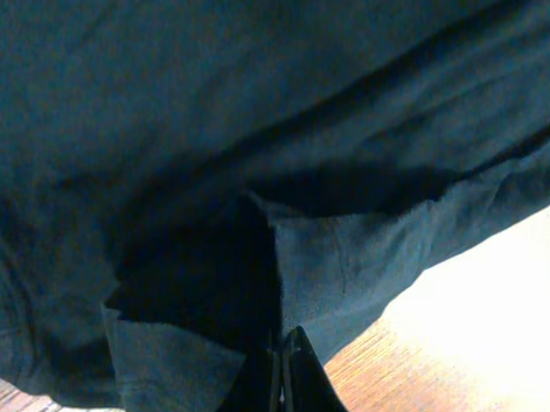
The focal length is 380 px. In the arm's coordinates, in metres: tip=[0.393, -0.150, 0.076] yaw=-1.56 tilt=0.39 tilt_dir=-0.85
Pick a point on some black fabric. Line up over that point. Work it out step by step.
Black fabric: pixel (206, 165)
Spot straight below the gripper: (233, 258)
Error right in the image ≈ -0.009 m
Error up in the image ≈ 0.038 m
Image right, in the arm's axes = (cos(yaw), sin(yaw)) = (cos(-1.56), sin(-1.56)) = (0.011, -1.000)
Image up, in the arm's axes = (-sin(yaw), cos(yaw)) = (1.000, 0.011)
Move = error right × image right + error up × image up = -0.009 × (0.011, -1.000) + 0.038 × (1.000, 0.011) = (0.038, 0.009) m
Target = tip + move = (0.393, -0.150) + (0.038, 0.009) = (0.431, -0.141) m
Distance to move = √(0.038² + 0.009²) = 0.039 m
Lined up already (within 0.02 m)? 0.039 ≥ 0.02, so no
